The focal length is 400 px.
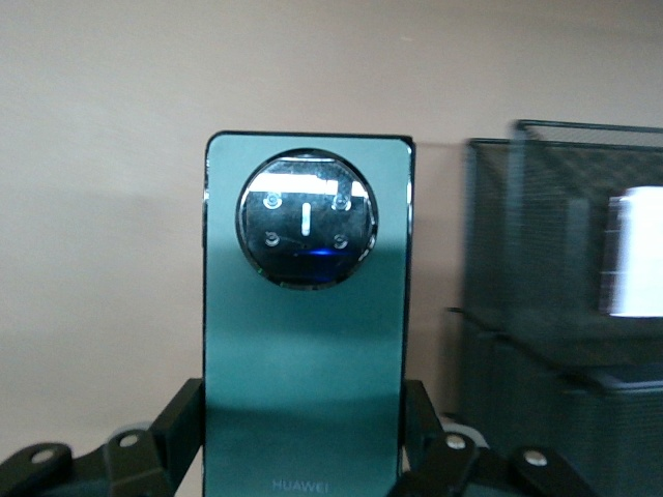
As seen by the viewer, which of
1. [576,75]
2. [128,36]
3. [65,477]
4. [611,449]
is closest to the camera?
[65,477]

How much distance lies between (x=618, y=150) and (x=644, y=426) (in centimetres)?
24.2

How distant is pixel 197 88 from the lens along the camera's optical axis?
0.928 feet

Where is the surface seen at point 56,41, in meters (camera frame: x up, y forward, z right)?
(0.140, 0.268, -0.187)

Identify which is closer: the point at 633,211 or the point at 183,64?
the point at 633,211

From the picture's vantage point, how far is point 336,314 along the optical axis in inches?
5.34

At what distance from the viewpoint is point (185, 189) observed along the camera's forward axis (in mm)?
288

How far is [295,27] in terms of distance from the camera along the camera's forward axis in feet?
0.949

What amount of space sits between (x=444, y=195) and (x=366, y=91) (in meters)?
0.100

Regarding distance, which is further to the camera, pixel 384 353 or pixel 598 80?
pixel 598 80

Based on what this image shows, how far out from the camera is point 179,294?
0.962 ft

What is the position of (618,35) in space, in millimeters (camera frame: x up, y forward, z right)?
(177, 327, 235)

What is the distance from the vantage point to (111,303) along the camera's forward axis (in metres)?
0.287

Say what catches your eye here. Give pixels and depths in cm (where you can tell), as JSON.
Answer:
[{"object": "pale lilac-white phone", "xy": [634, 264], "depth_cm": 25.4}, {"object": "black mesh basket", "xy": [559, 312]}, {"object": "long dark green phone", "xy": [309, 312], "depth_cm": 13.6}]

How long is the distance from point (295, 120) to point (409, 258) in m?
0.194

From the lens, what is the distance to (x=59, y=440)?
0.947 ft

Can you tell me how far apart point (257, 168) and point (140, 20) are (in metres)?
0.220

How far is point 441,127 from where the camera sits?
311 millimetres
